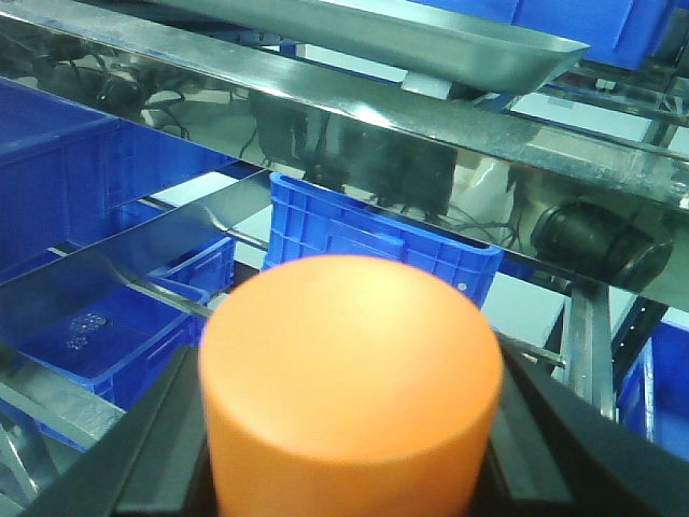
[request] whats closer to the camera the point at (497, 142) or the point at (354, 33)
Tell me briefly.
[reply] The point at (497, 142), by the look of it.
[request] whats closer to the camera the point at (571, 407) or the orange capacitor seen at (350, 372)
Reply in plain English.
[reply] The orange capacitor seen at (350, 372), by the look of it.
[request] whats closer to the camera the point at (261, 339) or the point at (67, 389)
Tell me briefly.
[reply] The point at (261, 339), by the look of it.
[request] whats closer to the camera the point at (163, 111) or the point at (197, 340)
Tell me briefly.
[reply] The point at (163, 111), by the look of it.
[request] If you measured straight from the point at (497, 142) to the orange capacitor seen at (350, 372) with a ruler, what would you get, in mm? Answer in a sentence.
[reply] The distance is about 152 millimeters.
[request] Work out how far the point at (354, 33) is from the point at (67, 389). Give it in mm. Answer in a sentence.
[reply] They're about 451 millimeters apart.
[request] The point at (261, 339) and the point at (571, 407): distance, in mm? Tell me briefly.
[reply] ~60 millimeters
